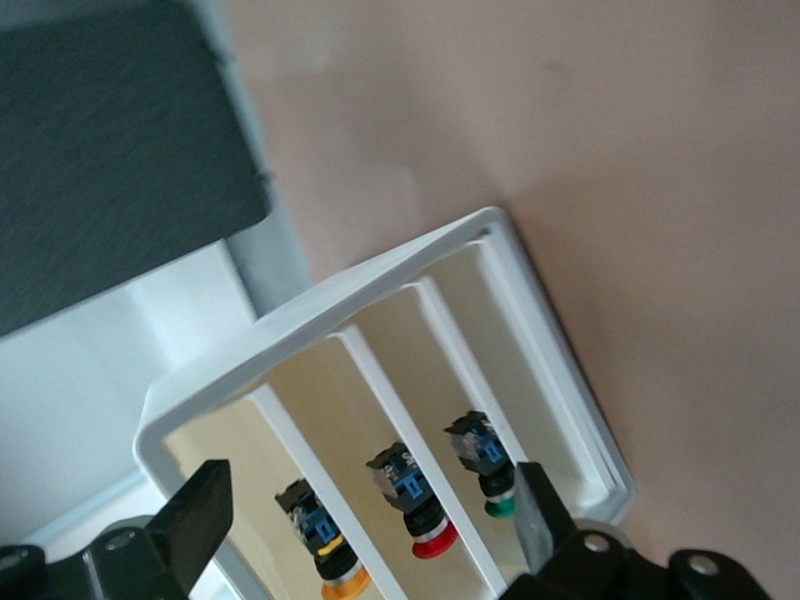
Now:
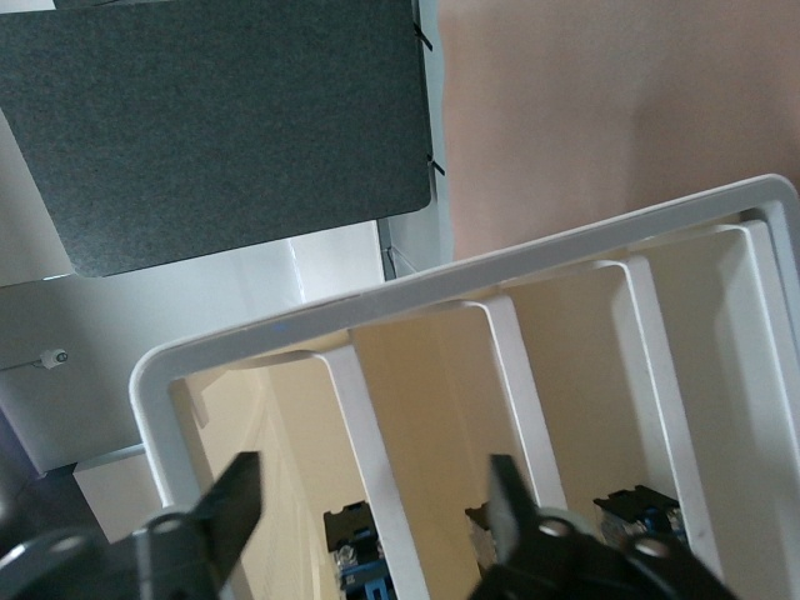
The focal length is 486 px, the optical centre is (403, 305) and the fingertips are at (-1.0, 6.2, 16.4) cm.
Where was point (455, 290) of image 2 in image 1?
[319, 332]
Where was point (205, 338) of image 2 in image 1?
[173, 408]
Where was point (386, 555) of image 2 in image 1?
[323, 502]
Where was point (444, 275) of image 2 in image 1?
[309, 326]
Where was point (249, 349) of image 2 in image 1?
[203, 407]
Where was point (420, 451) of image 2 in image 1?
[327, 435]
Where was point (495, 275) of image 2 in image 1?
[341, 315]
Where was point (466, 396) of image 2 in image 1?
[346, 390]
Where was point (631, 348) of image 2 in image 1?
[437, 330]
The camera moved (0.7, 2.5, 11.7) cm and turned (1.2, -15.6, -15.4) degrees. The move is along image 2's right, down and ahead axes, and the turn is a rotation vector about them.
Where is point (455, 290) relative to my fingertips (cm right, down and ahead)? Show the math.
Same point in image 1: (319, 332)
Lens distortion: small
Without the rotation = (319, 332) rotated by (-1.2, 15.6, 15.4) degrees = (445, 336)
Disparity in y = 336 - 290 = 46 px
Pixels from centre = 336 - 305 = 31 px
Depth = (focal length * move down - pixels from centre * move ahead) / disparity = (486 * 2.5 - 31 * 11.7) / 46 = (1215 - 362.7) / 46 = 852.3 / 46 = 18.5 cm
Right of the camera = (x - centre x) * depth / focal length = (455 - 403) * 18.5 / 486 = 2.0 cm
Down from the camera = (y - centre y) * depth / focal length = (290 - 305) * 18.5 / 486 = -0.6 cm
Offset = (right, down, depth) - fingertips = (2.0, -0.6, 18.5) - (-1.0, 6.2, 16.4) = (3.0, -6.8, 2.1) cm
Would closing now pinch that exact spot? no
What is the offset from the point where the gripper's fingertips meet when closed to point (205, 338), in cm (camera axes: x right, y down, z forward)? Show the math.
Same point in image 1: (173, 408)
Lens distortion: small
Without the rotation = (173, 408) rotated by (-1.2, 15.6, 15.4) degrees = (300, 366)
Disparity in x = 300 - 205 = 95 px
Pixels from centre = 300 - 403 = -103 px
Depth = (focal length * move right - pixels from centre * move ahead) / disparity = (486 * 0.7 - (-103) * 11.7) / 95 = (340.2 - (-1205.1)) / 95 = 1545.3 / 95 = 16.3 cm
Right of the camera = (x - centre x) * depth / focal length = (205 - 403) * 16.3 / 486 = -6.6 cm
Down from the camera = (y - centre y) * depth / focal length = (338 - 305) * 16.3 / 486 = 1.1 cm
Offset = (right, down, depth) - fingertips = (-6.6, 1.1, 16.3) - (-1.0, 6.2, 16.4) = (-5.6, -5.1, -0.1) cm
Would closing now pinch that exact spot? no
